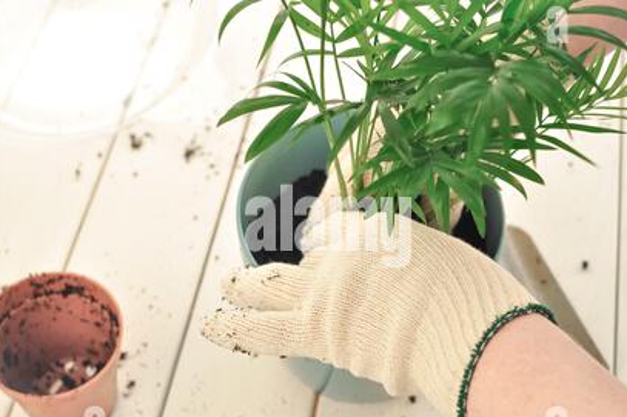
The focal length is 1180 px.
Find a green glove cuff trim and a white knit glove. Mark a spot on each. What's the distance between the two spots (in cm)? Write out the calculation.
Green glove cuff trim: at (475, 360), depth ≈ 64.0 cm
White knit glove: at (376, 308), depth ≈ 68.4 cm
Offset in the image plane ≈ 5.8 cm
Depth offset = 68.4 − 64.0 = 4.4 cm
Distance = √(offset in the image plane² + depth offset²) = √(5.8² + 4.4²) = 7.3 cm
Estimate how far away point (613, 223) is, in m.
0.96
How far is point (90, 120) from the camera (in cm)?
100.7
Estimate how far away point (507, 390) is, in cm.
62.3
